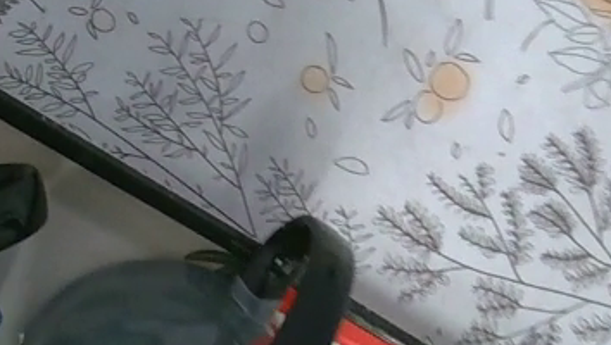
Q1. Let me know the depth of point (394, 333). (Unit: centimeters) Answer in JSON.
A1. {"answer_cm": 24}

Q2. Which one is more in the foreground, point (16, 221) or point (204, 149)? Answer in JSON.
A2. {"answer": "point (16, 221)"}

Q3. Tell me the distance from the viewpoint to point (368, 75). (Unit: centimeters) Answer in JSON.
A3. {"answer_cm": 24}

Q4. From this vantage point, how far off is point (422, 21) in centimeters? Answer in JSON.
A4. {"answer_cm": 24}

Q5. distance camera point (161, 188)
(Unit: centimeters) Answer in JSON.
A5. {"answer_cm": 22}

